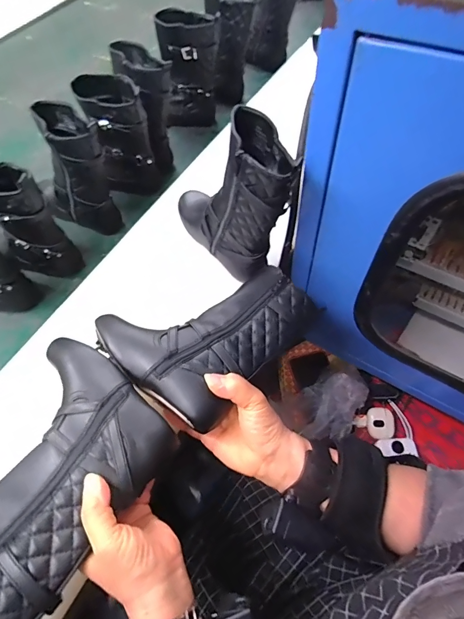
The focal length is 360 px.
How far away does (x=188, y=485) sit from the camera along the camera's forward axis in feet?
1.83

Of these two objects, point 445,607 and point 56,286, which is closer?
point 445,607

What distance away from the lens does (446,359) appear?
68.3 cm

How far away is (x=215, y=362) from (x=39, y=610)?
23.7 cm

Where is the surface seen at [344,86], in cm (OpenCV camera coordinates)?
(9.2, -18.3, 29.7)

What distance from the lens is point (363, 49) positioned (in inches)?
10.60

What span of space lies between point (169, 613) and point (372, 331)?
411 mm

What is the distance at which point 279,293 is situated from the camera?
428 millimetres

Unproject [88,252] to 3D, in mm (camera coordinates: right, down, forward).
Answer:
(-258, -102, 649)

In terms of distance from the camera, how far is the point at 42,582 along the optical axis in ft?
0.89

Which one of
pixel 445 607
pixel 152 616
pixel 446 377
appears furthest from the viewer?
pixel 446 377

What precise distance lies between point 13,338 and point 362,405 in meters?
0.60

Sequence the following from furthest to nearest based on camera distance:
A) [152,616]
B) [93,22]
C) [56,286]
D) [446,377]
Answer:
1. [93,22]
2. [56,286]
3. [446,377]
4. [152,616]

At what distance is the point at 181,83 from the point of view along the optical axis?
74.4cm

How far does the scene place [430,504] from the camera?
0.34 meters

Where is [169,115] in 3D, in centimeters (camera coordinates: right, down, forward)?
(-13.7, -42.5, 79.3)

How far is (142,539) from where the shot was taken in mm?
293

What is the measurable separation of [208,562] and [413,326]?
532 millimetres

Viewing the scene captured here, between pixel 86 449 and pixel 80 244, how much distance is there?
0.43 meters

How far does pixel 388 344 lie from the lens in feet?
1.77

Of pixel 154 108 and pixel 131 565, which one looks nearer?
pixel 131 565

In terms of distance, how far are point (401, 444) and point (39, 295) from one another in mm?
654

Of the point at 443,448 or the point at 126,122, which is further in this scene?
the point at 443,448
